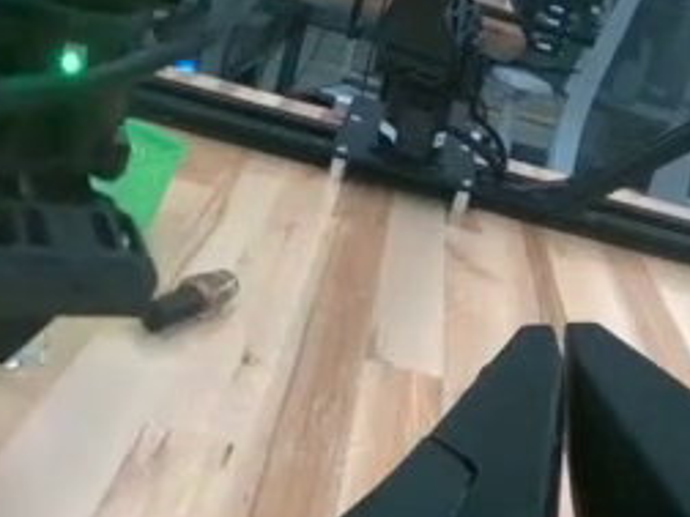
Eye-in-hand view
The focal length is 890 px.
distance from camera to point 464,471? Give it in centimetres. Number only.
6.7
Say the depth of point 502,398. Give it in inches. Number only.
3.1
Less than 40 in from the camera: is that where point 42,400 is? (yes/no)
Yes
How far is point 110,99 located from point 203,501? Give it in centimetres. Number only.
16.1
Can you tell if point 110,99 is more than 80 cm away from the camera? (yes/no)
No
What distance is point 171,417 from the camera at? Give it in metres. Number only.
0.416
